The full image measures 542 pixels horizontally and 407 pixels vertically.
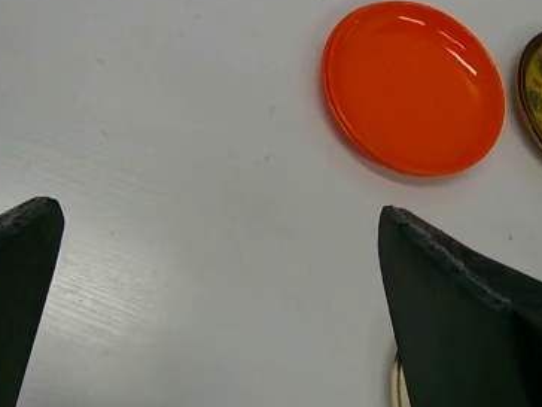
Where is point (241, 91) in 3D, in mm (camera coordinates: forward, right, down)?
(435, -22, -84)

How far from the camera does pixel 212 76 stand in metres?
0.43

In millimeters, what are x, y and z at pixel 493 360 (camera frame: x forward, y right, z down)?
(85, 31, 22)

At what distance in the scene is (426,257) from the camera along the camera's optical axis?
0.11 m

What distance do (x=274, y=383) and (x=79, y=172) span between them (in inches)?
7.45

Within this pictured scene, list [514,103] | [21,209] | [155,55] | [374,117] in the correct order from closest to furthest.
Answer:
1. [21,209]
2. [155,55]
3. [374,117]
4. [514,103]

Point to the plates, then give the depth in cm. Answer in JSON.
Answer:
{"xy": [414, 90], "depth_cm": 47.2}

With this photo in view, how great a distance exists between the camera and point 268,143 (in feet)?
1.41

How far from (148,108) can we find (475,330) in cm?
35.2

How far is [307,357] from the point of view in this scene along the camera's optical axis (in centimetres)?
40.1

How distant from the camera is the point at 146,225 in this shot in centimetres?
39.1

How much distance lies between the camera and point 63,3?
412 mm

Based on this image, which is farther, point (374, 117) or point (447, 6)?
point (447, 6)

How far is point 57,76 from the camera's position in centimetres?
39.7

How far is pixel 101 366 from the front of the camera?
363mm

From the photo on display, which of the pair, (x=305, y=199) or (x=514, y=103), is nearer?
(x=305, y=199)

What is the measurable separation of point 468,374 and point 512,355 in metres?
0.02

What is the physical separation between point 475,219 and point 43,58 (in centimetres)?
34.6
